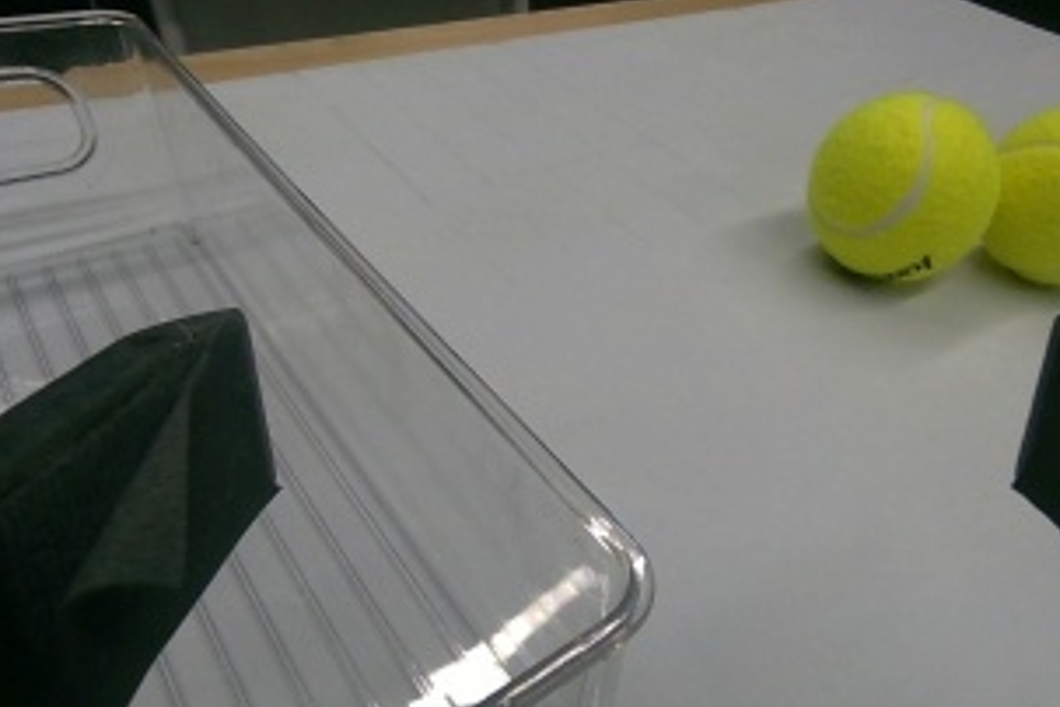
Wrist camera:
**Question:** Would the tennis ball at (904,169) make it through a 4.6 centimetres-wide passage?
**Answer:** nope

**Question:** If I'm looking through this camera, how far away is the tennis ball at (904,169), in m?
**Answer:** approximately 0.250 metres

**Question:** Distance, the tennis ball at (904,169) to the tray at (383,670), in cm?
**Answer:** approximately 21.5 centimetres

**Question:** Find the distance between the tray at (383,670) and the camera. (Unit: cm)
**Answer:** approximately 16.0 centimetres

